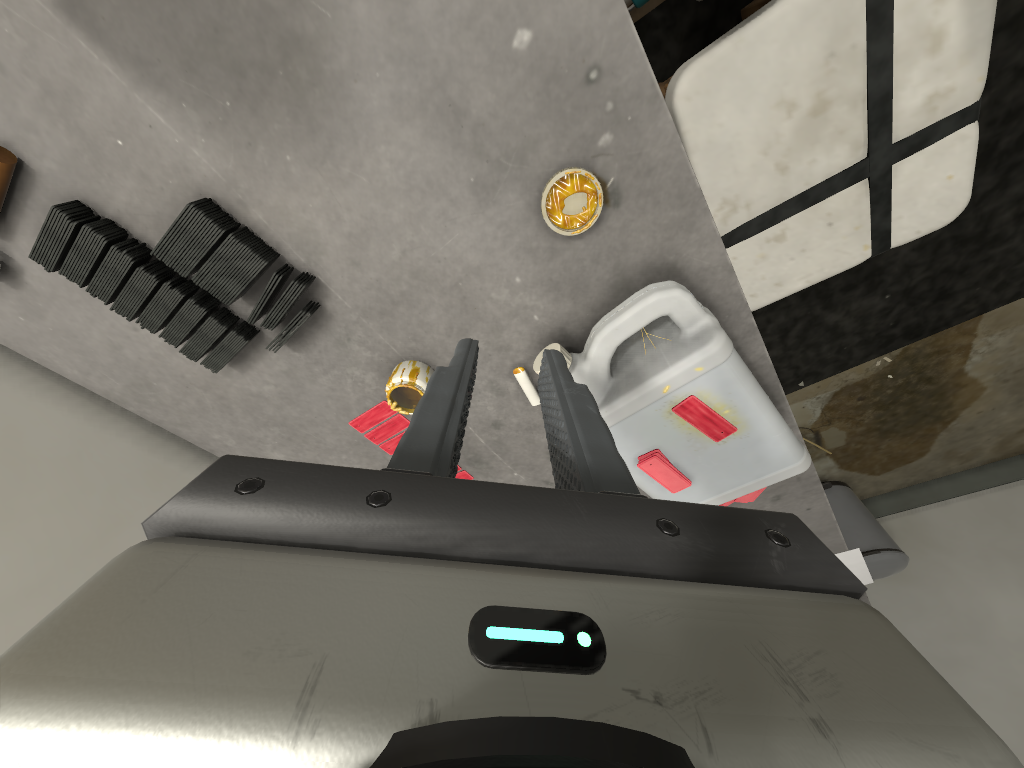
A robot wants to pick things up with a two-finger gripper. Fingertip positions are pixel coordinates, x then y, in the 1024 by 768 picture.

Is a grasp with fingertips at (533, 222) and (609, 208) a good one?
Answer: Yes

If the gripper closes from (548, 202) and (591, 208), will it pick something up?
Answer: No

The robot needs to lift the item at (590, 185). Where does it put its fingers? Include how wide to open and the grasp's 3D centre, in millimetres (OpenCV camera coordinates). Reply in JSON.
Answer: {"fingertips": [[533, 223], [611, 175]], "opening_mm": 84, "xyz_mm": [58, -180, 352]}

